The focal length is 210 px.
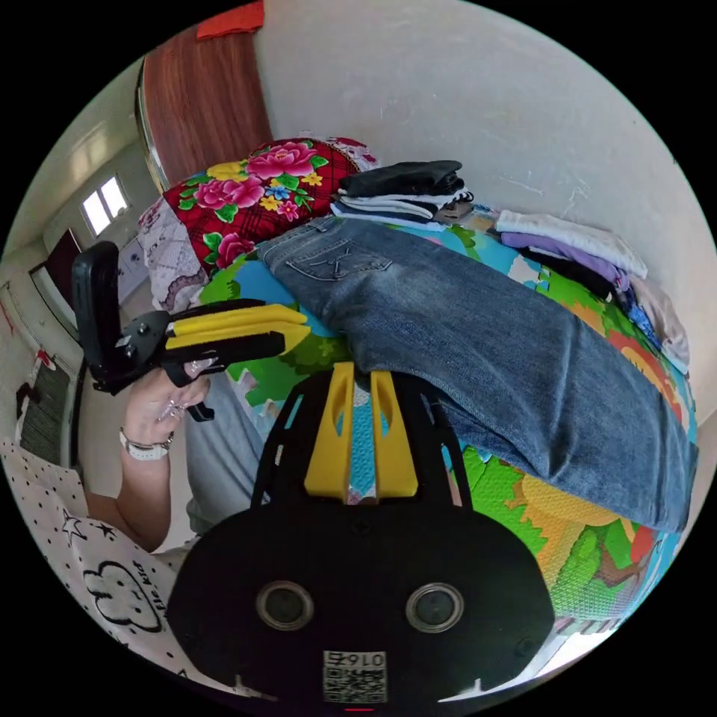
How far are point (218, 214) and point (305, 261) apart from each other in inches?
16.56

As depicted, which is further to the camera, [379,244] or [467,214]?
[467,214]

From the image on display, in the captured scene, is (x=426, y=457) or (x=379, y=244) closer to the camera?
(x=426, y=457)

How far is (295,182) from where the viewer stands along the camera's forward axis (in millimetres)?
590

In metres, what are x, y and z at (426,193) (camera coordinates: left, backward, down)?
(-0.191, -0.487, -0.514)

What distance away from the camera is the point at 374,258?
40.7 cm

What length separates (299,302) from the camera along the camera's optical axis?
386 mm

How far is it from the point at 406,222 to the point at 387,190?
12.5 cm

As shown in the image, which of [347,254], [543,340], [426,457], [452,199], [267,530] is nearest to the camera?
[267,530]

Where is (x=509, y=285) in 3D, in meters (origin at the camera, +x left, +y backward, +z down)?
(-0.308, -0.357, -0.165)

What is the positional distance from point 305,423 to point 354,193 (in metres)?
0.760

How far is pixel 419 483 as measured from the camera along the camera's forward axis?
6.0 cm

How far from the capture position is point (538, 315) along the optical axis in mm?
303

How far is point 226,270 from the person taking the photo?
527 millimetres

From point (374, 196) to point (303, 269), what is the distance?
1.371ft

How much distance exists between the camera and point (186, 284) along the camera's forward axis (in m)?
0.456

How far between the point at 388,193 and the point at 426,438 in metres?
0.730

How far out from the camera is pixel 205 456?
352 mm

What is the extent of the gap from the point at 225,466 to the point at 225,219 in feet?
2.253

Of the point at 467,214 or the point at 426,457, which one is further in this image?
the point at 467,214

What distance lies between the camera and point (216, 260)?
493 millimetres

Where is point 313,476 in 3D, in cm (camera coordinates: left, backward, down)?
(1.6, -6.2, 3.6)

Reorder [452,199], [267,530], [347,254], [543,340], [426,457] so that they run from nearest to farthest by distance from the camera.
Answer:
[267,530] → [426,457] → [543,340] → [347,254] → [452,199]
